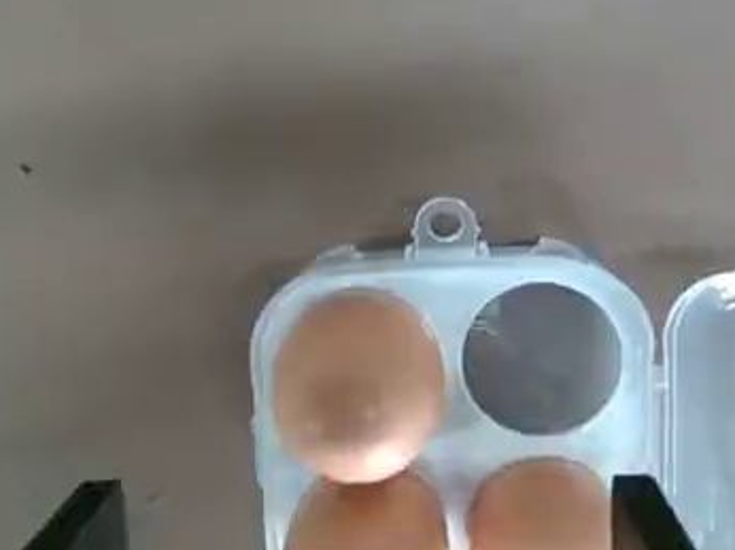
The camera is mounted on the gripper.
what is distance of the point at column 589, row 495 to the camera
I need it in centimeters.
around 20.5 centimeters
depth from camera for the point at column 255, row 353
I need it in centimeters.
around 20.9 centimeters
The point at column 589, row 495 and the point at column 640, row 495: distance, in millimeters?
around 81 millimeters
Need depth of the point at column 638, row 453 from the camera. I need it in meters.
around 0.209 meters
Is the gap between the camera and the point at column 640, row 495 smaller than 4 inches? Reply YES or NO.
NO
